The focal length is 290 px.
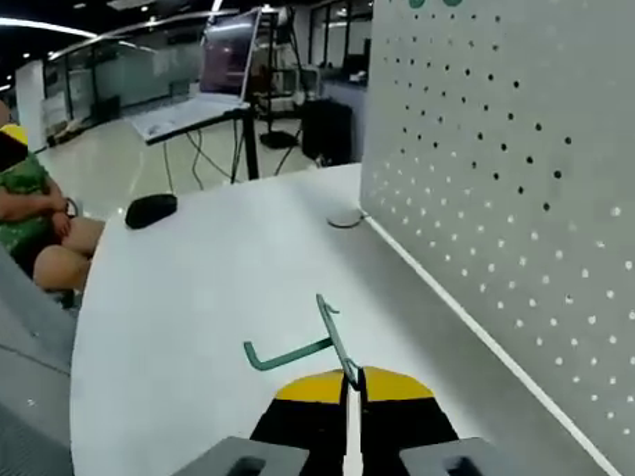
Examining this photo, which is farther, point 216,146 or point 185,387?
point 216,146

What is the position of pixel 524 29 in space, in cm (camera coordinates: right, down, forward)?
(14.2, -15.1, 12.9)

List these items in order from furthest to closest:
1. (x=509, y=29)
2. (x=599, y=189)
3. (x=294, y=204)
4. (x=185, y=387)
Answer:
(x=294, y=204), (x=185, y=387), (x=509, y=29), (x=599, y=189)

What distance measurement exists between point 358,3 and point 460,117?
556.1 cm

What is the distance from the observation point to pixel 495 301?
9.05 inches

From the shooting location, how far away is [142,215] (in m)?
0.422

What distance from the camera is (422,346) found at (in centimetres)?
25.3

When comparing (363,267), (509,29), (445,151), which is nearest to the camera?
(509,29)

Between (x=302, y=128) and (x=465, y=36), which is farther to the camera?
(x=302, y=128)

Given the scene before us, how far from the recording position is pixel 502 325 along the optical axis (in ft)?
0.737

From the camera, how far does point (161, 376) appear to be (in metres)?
0.224

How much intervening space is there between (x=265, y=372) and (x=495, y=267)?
22.4 cm

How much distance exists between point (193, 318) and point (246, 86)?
21.08 inches

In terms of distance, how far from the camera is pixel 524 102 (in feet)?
0.510

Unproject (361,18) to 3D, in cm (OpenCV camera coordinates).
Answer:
(64.4, -388.9, 410.2)

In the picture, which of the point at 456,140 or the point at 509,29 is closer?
the point at 509,29

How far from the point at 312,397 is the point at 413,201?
0.277 meters

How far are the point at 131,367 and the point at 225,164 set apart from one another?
8.996 ft

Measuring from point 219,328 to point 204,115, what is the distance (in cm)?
52.2

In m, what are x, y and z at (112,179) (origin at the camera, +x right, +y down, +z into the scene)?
(-2.362, -0.634, 2.708)

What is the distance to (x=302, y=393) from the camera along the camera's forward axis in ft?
0.279

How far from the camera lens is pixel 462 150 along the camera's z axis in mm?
230

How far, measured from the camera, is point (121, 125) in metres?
4.747
